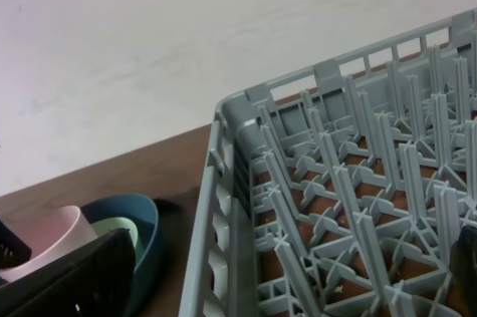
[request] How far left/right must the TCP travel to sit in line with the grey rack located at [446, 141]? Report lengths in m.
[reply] 0.152 m right
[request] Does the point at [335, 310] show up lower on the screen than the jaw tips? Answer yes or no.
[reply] Yes
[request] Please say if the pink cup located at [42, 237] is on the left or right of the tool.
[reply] Left
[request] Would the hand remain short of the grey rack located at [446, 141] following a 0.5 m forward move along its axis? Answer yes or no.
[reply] No
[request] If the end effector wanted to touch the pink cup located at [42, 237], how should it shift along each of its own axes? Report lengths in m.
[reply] 0.236 m left; 0.144 m down; 0.167 m forward
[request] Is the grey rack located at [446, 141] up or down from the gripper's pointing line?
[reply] Down
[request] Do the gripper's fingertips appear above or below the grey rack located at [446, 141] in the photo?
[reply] Below
